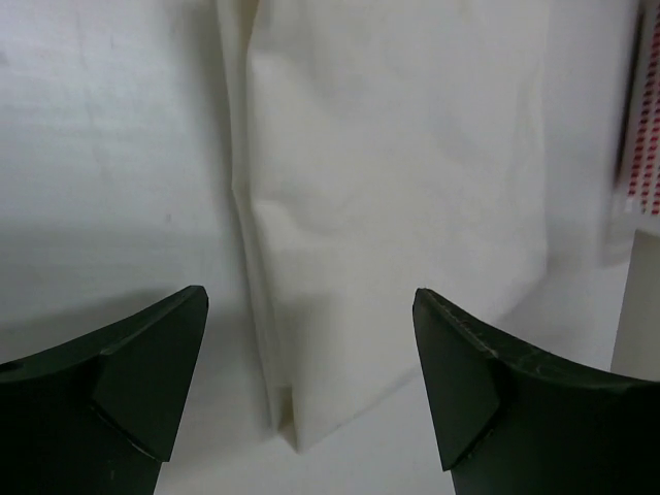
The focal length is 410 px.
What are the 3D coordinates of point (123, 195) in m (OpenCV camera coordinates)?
(-0.076, -0.021, 0.154)

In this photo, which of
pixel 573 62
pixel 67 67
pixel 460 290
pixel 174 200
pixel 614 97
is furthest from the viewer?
pixel 614 97

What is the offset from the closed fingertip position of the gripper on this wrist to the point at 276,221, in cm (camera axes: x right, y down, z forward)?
(-1.7, -3.2, 5.0)

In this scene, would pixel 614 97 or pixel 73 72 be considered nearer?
pixel 73 72

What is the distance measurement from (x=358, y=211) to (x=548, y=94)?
24.8cm

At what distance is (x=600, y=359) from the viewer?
23.33 inches

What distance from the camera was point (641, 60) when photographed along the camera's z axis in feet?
1.54

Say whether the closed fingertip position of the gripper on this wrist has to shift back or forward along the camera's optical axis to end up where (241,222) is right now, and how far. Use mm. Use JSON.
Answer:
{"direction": "forward", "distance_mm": 38}

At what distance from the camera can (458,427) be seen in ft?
0.32

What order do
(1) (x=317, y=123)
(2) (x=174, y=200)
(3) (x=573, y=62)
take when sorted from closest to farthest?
(2) (x=174, y=200) < (1) (x=317, y=123) < (3) (x=573, y=62)

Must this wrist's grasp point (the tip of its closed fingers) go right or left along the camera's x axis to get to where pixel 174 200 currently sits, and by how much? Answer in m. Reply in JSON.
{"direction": "left", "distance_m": 0.055}

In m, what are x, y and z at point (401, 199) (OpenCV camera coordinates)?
(0.050, -0.032, 0.253)

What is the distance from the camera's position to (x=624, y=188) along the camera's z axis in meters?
0.50

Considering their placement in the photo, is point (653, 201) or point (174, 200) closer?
point (174, 200)

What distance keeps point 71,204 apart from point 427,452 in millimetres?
310

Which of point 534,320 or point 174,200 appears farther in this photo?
point 534,320

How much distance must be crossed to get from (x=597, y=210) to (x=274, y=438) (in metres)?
0.47

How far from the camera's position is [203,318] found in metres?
0.15

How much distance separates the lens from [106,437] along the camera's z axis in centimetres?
8.3

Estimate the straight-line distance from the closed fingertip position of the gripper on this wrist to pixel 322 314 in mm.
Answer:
82

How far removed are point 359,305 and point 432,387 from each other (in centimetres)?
12.3

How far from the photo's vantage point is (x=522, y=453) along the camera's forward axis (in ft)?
0.22

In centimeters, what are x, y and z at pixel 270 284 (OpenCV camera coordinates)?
(-2.6, 1.6, 20.3)

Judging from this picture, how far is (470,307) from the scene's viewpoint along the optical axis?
1.058ft

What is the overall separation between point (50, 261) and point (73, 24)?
0.08m

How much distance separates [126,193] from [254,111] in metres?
0.07

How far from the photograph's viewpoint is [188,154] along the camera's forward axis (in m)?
0.17
